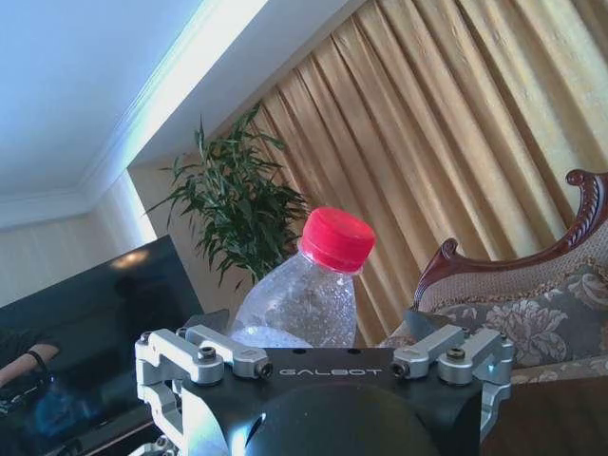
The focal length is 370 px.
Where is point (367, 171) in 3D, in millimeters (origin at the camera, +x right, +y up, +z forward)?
(451, 394, 2491)

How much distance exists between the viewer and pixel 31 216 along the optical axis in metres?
2.870

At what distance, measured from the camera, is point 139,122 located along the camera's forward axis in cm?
249.9

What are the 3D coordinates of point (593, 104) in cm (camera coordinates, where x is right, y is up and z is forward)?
(135.9, 58.0, 170.5)

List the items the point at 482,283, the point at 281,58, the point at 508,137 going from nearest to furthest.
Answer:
the point at 482,283 < the point at 508,137 < the point at 281,58

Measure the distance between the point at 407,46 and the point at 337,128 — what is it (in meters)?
0.654

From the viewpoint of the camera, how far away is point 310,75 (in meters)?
2.568

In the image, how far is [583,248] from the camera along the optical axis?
1.396 metres

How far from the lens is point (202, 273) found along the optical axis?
2885mm

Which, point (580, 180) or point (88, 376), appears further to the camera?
point (88, 376)

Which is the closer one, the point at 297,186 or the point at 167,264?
the point at 167,264

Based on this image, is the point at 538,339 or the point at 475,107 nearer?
the point at 538,339

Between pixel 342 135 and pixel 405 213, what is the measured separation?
676mm

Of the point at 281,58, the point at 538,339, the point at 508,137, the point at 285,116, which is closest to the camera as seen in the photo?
the point at 538,339

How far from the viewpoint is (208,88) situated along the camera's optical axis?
224.6 cm

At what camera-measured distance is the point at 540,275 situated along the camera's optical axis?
4.881 feet

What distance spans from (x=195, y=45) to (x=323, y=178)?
3.897ft

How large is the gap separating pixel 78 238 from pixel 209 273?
1.159m

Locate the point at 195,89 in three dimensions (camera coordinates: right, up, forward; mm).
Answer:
(-613, 824, 2167)

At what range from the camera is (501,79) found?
1921mm

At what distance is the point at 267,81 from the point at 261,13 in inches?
31.19

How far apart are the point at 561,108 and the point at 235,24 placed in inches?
65.23

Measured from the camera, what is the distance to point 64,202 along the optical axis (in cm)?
305.2
